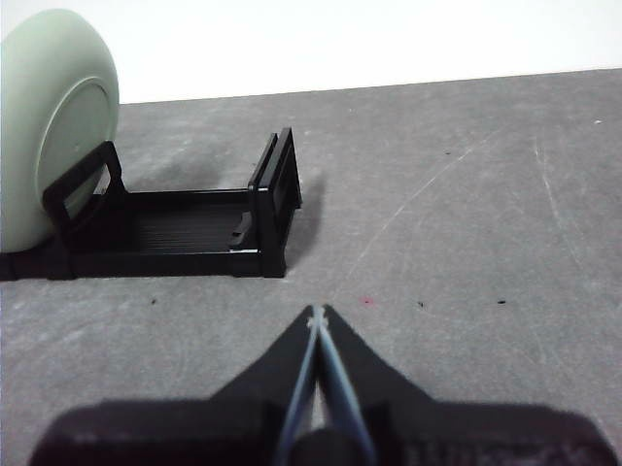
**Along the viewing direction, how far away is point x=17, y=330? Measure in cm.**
~31.5 centimeters

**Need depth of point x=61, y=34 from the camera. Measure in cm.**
~29.6 centimeters

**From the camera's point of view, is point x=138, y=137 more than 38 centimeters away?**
yes

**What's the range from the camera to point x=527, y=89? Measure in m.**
~0.655 meters

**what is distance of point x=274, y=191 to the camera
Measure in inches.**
~12.7 inches

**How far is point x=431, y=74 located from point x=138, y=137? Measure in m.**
~0.478 meters

